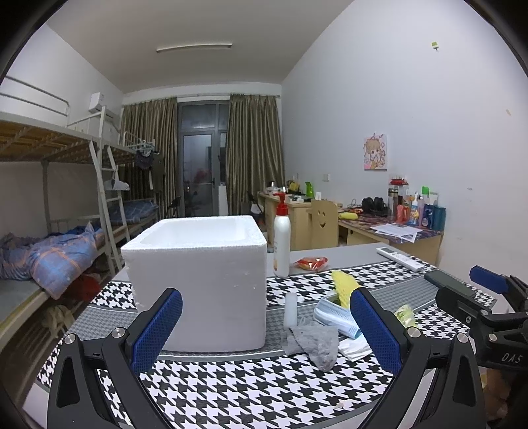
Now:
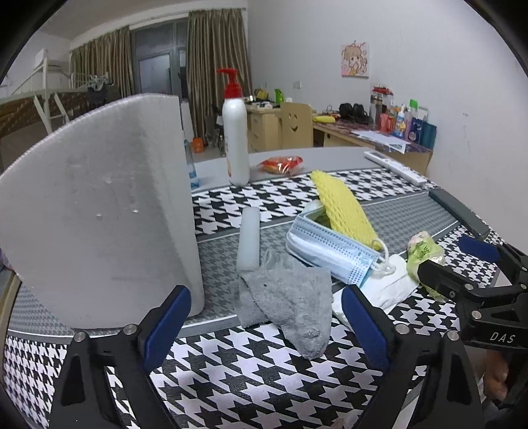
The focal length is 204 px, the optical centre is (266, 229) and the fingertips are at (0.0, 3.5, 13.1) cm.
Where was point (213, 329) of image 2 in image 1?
[269, 356]
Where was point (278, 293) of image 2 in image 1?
[309, 336]
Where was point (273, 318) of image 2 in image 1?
[305, 348]
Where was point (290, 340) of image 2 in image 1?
[314, 361]
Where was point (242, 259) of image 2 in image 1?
[286, 322]
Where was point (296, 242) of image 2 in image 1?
[320, 313]
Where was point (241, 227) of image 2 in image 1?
[285, 304]
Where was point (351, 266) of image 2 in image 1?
[350, 326]
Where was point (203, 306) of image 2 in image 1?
[263, 344]
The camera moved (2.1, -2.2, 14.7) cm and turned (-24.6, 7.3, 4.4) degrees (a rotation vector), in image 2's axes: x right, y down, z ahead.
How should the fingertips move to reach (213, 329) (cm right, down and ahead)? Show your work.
Match in image 1: (269, 356)
Lens distortion: too large to triangulate
Depth by eye ≈ 14.7 cm
Right of the camera ≈ -4.2 cm
Down from the camera ≈ 8.1 cm
Offset = (right, down, depth) − fingertips = (-4.2, 8.1, 14.7) − (0.0, 3.5, 13.1) = (-4.2, 4.6, 1.6) cm
Would closing now pinch that exact spot? no
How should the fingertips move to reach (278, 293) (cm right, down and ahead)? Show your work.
Match in image 1: (309, 336)
Lens distortion: too large to triangulate
Depth by eye ≈ 14.5 cm
Right of the camera ≈ 0.9 cm
Down from the camera ≈ 4.7 cm
Offset = (right, down, depth) − fingertips = (0.9, 4.7, 14.5) − (0.0, 3.5, 13.1) = (0.9, 1.2, 1.4) cm
Would closing now pinch that exact spot? maybe
